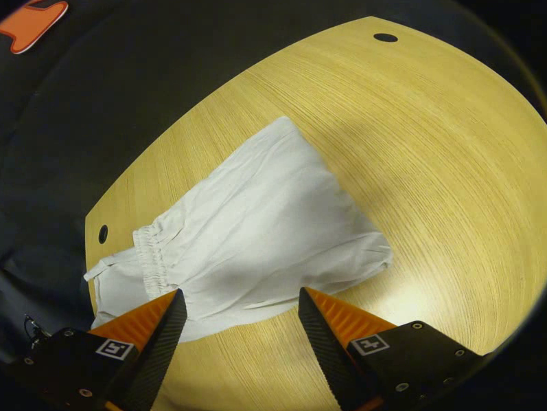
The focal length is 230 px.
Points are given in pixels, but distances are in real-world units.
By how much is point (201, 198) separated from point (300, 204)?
15.7cm

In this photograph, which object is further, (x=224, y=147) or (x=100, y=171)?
(x=100, y=171)

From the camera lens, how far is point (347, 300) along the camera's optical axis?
0.21 meters

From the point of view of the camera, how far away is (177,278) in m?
0.25

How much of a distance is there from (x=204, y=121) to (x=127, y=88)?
18.6cm

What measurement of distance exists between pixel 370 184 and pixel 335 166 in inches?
2.01

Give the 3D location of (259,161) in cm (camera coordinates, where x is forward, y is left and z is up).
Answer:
(25.2, 1.6, 5.8)

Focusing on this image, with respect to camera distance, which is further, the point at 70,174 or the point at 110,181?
the point at 110,181

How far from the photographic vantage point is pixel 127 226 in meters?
0.43

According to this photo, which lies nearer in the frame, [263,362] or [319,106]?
[263,362]

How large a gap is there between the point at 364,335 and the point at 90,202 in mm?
765

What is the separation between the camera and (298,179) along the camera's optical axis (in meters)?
0.22

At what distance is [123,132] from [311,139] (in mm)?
424

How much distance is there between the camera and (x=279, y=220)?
21.1 cm

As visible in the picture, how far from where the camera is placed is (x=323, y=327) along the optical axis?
99 mm

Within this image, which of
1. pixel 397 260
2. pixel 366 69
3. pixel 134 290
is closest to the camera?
pixel 397 260

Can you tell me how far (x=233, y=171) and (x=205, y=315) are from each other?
216 mm

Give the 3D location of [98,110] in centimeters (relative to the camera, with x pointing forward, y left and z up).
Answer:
(30.1, 34.7, 22.4)

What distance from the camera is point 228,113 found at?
39.0 centimetres

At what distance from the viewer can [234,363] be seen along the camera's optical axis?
22.8cm

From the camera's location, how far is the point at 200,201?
29.9cm

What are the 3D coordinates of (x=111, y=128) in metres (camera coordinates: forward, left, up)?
(0.363, 0.353, 0.199)

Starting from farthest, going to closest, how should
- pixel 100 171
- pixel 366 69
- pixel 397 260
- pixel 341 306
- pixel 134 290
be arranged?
pixel 100 171 → pixel 134 290 → pixel 366 69 → pixel 397 260 → pixel 341 306
